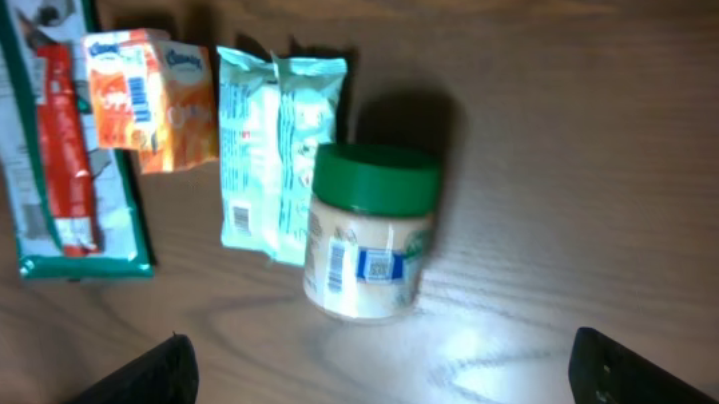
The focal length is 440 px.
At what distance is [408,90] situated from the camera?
24.9 cm

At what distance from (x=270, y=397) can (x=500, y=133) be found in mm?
265

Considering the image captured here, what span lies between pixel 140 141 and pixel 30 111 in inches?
5.54

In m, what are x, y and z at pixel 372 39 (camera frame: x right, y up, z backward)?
(0.007, 0.093, -0.249)

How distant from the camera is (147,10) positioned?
0.965 feet

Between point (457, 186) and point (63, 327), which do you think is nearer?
point (457, 186)

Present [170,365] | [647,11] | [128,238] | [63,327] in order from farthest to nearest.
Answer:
[63,327] > [128,238] > [647,11] > [170,365]

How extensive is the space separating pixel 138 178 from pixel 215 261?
86 mm

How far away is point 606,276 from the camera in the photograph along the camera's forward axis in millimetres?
236

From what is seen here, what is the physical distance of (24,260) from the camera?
1.247ft

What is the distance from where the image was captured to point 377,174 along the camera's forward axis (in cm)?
20.2

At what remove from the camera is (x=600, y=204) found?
229mm

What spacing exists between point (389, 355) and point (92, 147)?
0.259 m

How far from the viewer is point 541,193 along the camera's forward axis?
238 millimetres

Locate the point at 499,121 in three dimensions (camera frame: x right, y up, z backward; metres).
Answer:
(0.077, 0.044, -0.237)

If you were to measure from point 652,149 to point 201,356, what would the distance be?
349mm

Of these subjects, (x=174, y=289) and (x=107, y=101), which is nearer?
(x=107, y=101)

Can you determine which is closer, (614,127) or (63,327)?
(614,127)

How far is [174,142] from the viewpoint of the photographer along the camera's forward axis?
25.6 centimetres

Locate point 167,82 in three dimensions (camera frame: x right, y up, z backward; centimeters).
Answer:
(-10.7, 6.7, -24.8)

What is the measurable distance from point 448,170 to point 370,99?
62 millimetres

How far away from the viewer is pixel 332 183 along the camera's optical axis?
0.691ft

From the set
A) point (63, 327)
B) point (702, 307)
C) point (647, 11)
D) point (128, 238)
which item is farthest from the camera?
point (63, 327)
